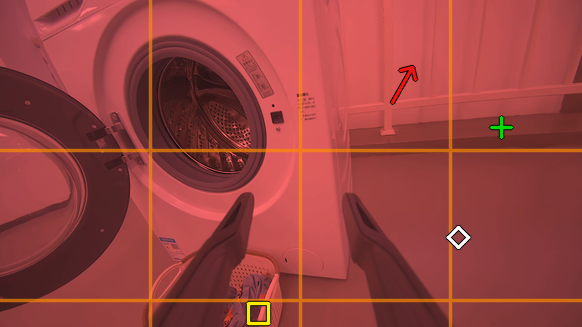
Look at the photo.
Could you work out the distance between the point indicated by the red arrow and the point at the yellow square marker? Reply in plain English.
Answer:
Close to 107.8 cm.
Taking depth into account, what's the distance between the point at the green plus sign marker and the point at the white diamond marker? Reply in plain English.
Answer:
Just about 70.1 cm.
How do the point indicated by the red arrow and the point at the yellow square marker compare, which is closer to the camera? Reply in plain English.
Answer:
The point at the yellow square marker sits closer.
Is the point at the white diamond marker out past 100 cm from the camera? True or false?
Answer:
False.
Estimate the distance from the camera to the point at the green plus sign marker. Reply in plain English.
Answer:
Somewhere near 95.3 cm.
